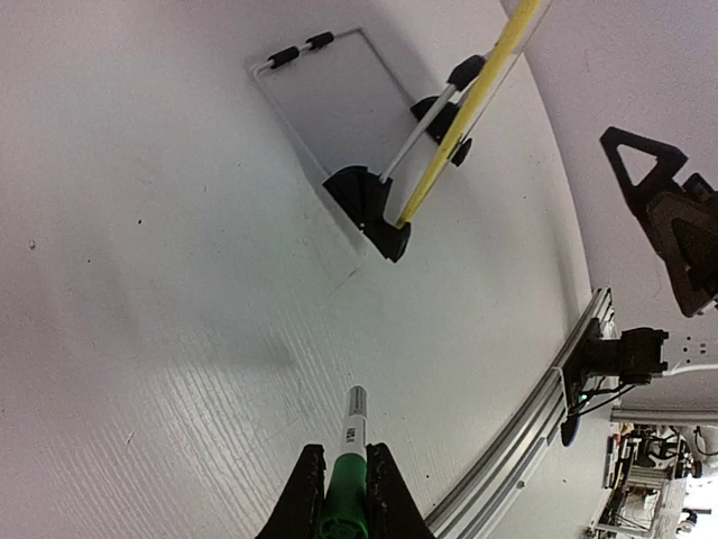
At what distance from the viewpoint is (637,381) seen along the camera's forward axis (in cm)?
45.2

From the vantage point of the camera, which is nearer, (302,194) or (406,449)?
(302,194)

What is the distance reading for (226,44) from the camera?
242mm

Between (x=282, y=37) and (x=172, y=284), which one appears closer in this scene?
(x=172, y=284)

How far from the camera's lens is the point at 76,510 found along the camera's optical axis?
14.6 cm

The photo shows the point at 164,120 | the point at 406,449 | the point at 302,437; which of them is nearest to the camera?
the point at 164,120

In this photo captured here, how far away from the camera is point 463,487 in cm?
34.1

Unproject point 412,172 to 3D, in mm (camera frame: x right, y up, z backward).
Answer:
(57, 82, -338)

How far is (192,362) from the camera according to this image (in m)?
0.207

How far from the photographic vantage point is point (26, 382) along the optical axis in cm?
14.5

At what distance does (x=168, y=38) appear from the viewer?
0.703 ft

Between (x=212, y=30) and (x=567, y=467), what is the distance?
29.83 inches

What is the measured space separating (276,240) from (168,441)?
0.146m

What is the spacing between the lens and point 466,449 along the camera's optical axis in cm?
35.2

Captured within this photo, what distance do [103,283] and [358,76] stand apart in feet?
0.880

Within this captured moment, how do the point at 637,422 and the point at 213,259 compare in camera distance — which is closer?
the point at 213,259

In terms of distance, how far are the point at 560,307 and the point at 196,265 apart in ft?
1.755

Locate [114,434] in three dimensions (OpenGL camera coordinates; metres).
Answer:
(-0.131, -0.096, -0.171)

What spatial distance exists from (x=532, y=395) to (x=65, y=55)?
1.951 feet

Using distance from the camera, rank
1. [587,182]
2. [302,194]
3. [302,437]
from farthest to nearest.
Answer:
1. [587,182]
2. [302,194]
3. [302,437]

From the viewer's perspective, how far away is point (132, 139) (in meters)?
0.198

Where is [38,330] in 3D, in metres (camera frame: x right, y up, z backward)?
(-0.165, -0.036, -0.154)

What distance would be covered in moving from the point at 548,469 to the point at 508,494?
143 millimetres
